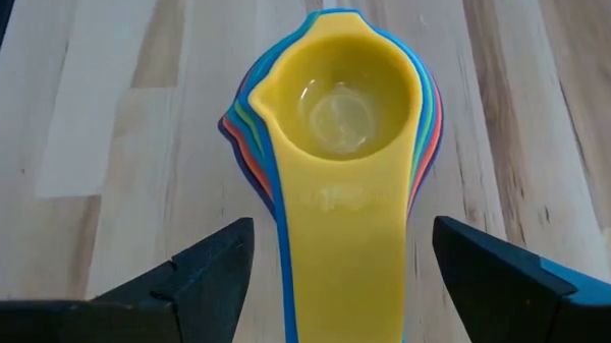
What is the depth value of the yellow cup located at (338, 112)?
roughly 12.2 centimetres
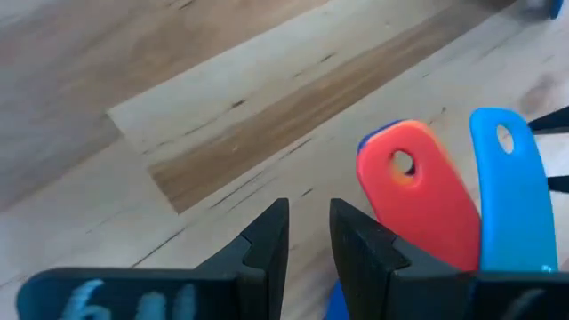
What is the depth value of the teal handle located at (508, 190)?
roughly 9.4 centimetres
